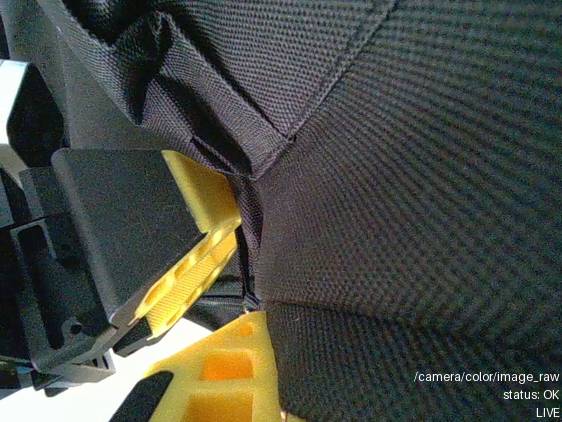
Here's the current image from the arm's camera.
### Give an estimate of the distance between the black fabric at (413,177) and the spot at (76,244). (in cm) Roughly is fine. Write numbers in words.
Ten centimetres

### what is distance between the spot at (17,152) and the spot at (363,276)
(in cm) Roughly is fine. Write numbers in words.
Fifteen centimetres

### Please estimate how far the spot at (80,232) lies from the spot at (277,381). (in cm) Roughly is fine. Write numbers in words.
Eight centimetres

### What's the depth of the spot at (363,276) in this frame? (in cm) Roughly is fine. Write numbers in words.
Six centimetres

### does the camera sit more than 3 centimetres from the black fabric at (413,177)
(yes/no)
Yes

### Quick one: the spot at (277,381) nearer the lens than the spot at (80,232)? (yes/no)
Yes

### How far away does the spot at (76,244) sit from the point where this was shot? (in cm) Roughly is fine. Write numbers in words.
Ten centimetres

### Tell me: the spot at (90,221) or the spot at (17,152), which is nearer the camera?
The spot at (90,221)

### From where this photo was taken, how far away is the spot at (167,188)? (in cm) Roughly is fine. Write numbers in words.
Twelve centimetres

